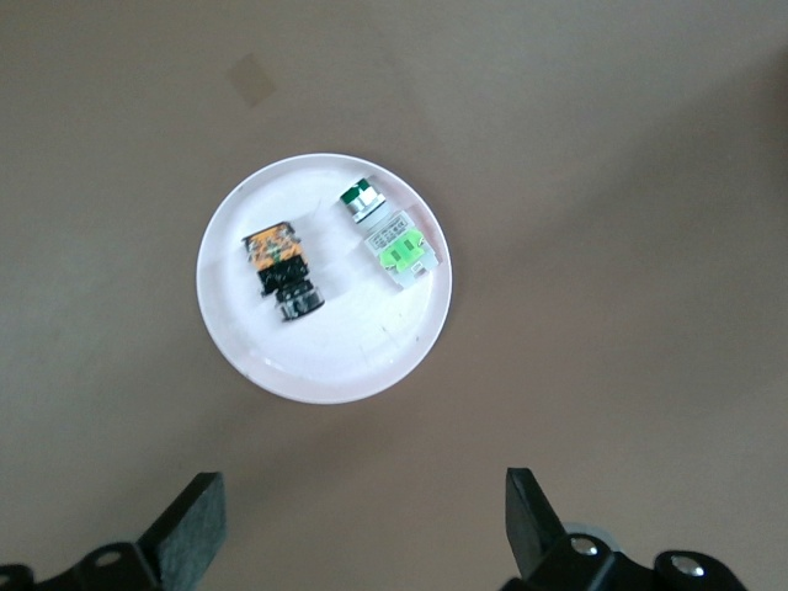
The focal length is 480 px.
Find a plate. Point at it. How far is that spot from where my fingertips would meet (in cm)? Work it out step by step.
Where the fingertips would meet: pixel (367, 481), depth ≈ 16.4 cm
Plate: pixel (360, 344), depth ≈ 37.8 cm
Forward = object depth - fingertip depth = 37.8 - 16.4 = 21.4 cm
Right of the fingertips ≈ -1.9 cm
Down from the fingertips ≈ -2.8 cm
Straight-line distance = √(forward² + right² + down²) = √(21.4² + (-1.9)² + (-2.8)²) = 21.7 cm
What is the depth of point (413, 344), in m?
0.38
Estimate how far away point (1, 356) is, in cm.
34.6
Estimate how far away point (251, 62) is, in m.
0.33
